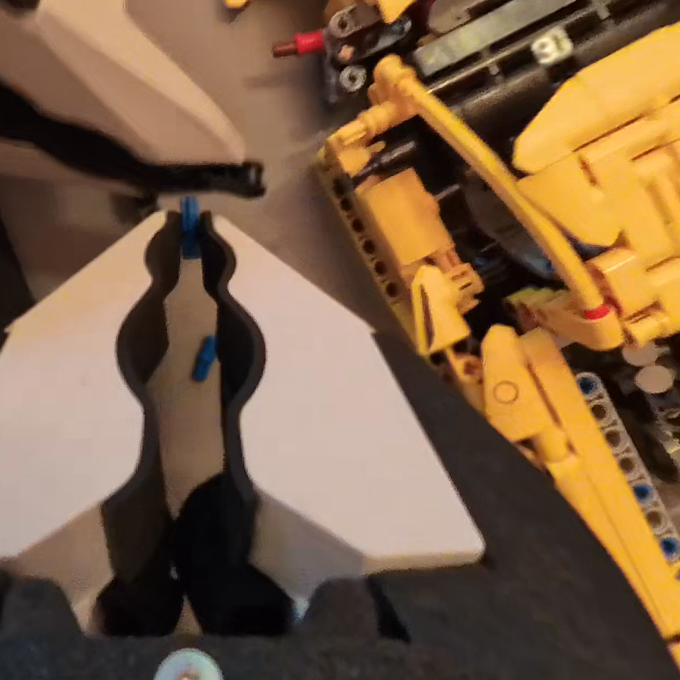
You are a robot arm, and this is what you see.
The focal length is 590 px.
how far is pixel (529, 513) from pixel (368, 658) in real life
roughly 0.029 m

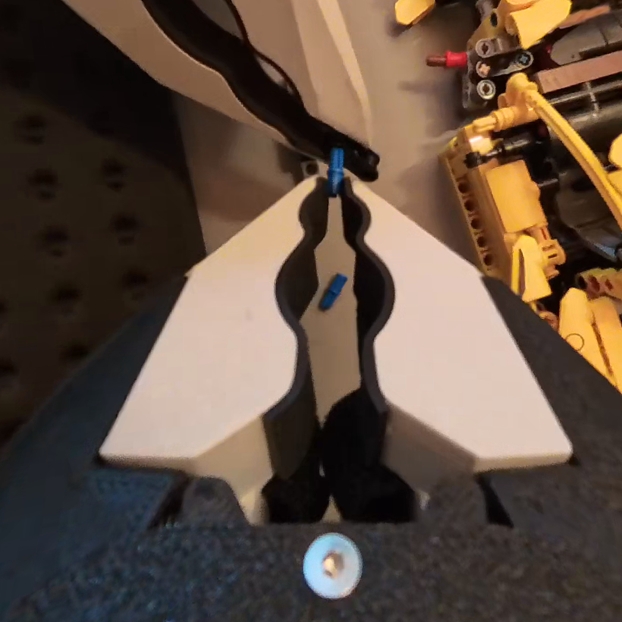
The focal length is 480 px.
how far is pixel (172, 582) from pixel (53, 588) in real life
roughly 0.012 m

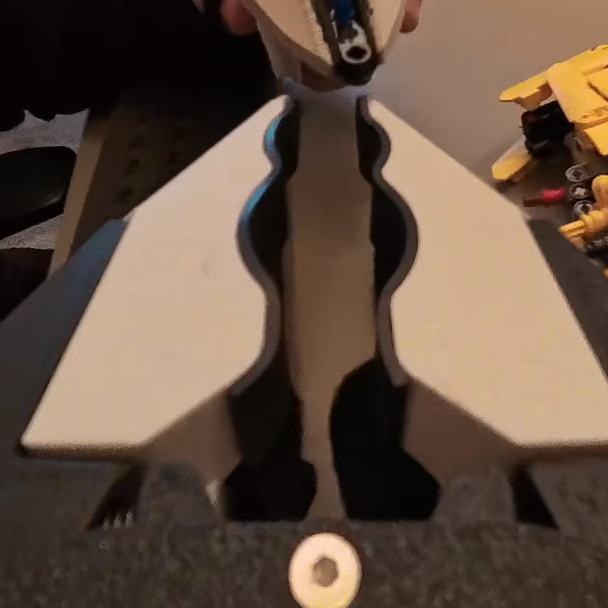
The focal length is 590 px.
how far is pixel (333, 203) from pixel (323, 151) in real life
roughly 0.037 m

